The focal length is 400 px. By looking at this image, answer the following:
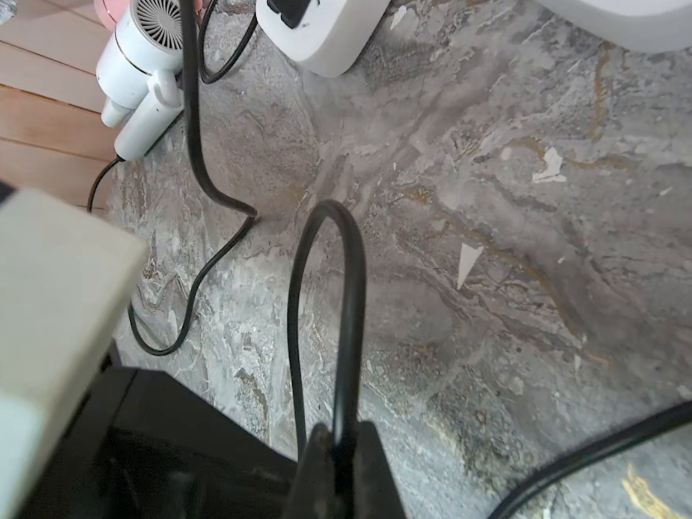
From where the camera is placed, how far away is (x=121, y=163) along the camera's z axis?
0.546 meters

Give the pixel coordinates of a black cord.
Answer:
(358, 298)

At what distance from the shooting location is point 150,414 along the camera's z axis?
0.116m

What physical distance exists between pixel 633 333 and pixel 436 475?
0.324 ft

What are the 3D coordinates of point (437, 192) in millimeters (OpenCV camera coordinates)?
(44, -31, 192)

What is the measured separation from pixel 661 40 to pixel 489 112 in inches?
2.51

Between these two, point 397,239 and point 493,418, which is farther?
point 397,239

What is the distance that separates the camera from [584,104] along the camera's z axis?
0.148 metres

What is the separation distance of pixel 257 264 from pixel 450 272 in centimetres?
15.8

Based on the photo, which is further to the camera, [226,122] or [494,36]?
[226,122]

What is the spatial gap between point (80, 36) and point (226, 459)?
67.4 centimetres

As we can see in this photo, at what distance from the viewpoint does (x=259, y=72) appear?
31.0cm

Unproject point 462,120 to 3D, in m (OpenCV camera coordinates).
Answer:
(0.054, -0.061, 0.183)

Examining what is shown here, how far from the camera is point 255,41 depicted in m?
0.317

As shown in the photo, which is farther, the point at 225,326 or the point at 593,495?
the point at 225,326

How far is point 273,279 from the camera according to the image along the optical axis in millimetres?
280

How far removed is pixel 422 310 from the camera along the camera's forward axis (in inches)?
7.68

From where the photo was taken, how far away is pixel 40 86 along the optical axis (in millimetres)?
554
